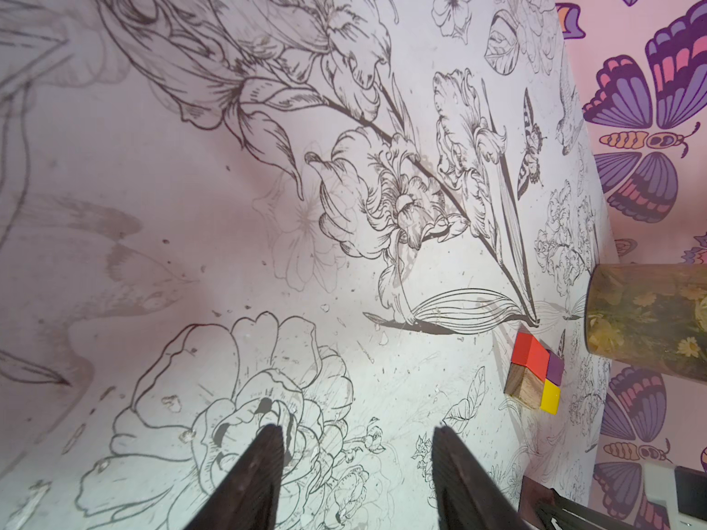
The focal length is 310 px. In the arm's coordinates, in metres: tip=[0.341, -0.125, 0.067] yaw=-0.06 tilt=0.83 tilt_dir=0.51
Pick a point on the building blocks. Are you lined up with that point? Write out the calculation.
Building blocks: at (532, 372)
Spot straight below the gripper: (273, 385)
Error right in the image ≈ 0.269 m
Error up in the image ≈ -0.060 m (measured parallel to the ground, though from here the point appears above the landing spot)
Image right, in the arm's axes = (cos(yaw), sin(yaw)) = (cos(-0.06), sin(-0.06)) = (0.998, -0.060)
Image up, in the arm's axes = (-sin(yaw), cos(yaw)) = (0.060, 0.998)
Move = error right × image right + error up × image up = 0.269 × (0.998, -0.060) + (-0.060) × (0.060, 0.998) = (0.265, -0.076) m
Target = tip + move = (0.341, -0.125) + (0.265, -0.076) = (0.606, -0.201) m
Distance to move = √(0.265² + (-0.076)²) = 0.276 m
Lined up (within 0.02 m)? 0.276 ≥ 0.02, so no
